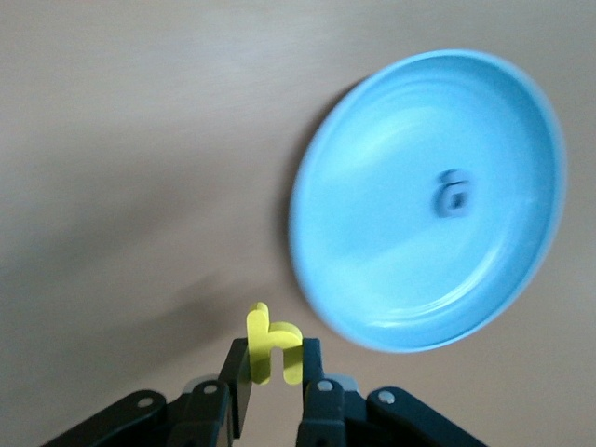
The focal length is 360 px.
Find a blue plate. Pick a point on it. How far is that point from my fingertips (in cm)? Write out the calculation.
Where the fingertips would meet: at (276, 356), depth ≈ 16.4 cm
Blue plate: at (426, 205), depth ≈ 24.9 cm
Forward = object depth - fingertip depth = 24.9 - 16.4 = 8.5 cm
Right of the fingertips ≈ 9.8 cm
Down from the fingertips ≈ -7.3 cm
Total distance = √(forward² + right² + down²) = √(8.5² + 9.8² + (-7.3)²) = 14.9 cm
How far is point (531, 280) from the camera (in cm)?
30.1
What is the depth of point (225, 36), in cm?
19.1
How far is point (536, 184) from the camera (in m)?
0.256
